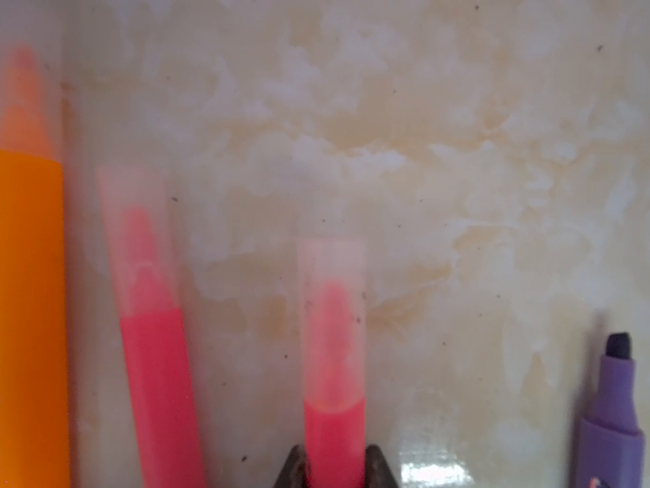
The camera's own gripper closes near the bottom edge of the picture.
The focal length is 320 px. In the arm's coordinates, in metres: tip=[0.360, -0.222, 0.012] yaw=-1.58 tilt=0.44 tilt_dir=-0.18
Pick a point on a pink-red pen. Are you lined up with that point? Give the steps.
Pink-red pen: pixel (334, 442)
Where the gripper would land: (330, 466)
Gap right in the picture ≈ 0.001 m
Gap up in the picture ≈ 0.012 m
Picture right, in the arm's axes = (cos(yaw), sin(yaw)) = (cos(-1.58), sin(-1.58)) = (-0.009, -1.000)
Picture up, in the arm's axes = (-sin(yaw), cos(yaw)) = (1.000, -0.009)
Move = gap right × picture right + gap up × picture up = 0.001 × (-0.009, -1.000) + 0.012 × (1.000, -0.009) = (0.012, -0.001) m
Goal = tip + move = (0.360, -0.222) + (0.012, -0.001) = (0.372, -0.223) m
Distance to move = √(0.012² + (-0.001)²) = 0.012 m
Lined up (within 0.02 m)? 0.012 < 0.02, so yes
